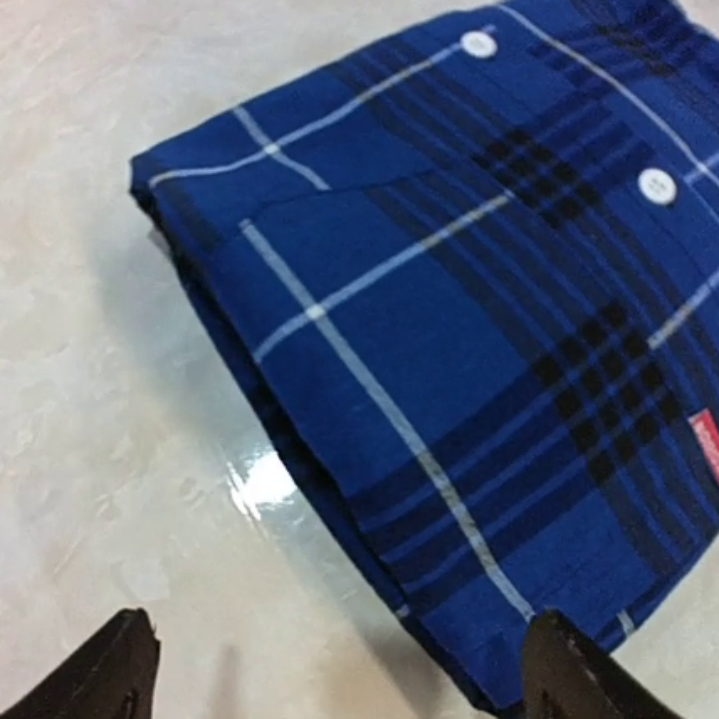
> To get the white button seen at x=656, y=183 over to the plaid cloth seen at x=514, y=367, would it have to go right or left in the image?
left
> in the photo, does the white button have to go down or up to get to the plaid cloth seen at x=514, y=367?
down
